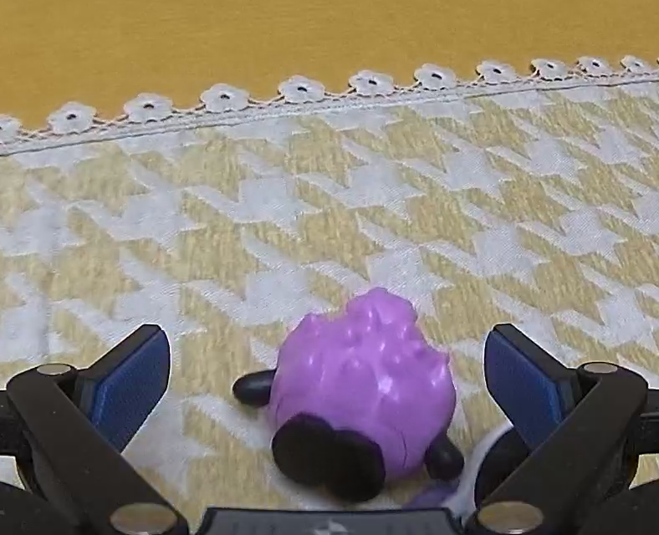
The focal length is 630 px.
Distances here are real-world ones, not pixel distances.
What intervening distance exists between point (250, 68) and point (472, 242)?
0.441 ft

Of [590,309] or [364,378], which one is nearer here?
[364,378]

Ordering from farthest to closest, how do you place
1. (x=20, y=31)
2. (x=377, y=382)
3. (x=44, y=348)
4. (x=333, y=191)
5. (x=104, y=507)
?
1. (x=20, y=31)
2. (x=333, y=191)
3. (x=44, y=348)
4. (x=377, y=382)
5. (x=104, y=507)

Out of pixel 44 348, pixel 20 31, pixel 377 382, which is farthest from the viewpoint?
pixel 20 31

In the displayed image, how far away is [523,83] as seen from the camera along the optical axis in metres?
0.308

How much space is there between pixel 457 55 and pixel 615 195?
4.42 inches

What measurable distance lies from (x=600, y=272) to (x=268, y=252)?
13.7 cm

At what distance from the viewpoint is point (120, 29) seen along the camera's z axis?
0.962 feet

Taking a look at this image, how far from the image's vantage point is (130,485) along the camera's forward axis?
71 mm

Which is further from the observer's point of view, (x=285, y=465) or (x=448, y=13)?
(x=448, y=13)

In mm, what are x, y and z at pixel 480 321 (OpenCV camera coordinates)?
(55, 20, 226)

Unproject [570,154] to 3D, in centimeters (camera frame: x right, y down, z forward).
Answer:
(11.7, -5.2, 28.4)

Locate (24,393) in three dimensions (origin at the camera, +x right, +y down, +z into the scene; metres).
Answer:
(-0.048, 0.021, 0.091)

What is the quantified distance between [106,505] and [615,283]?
22.9 centimetres

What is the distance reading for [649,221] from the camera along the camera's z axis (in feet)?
0.869

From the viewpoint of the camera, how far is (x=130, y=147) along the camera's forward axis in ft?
0.823

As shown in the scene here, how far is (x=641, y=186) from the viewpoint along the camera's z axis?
10.95 inches

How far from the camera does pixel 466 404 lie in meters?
0.206

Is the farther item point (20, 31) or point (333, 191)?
point (20, 31)

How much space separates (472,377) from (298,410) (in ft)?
0.250

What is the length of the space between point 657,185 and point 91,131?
269mm

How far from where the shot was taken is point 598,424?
0.085m

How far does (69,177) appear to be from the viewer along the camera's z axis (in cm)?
23.7
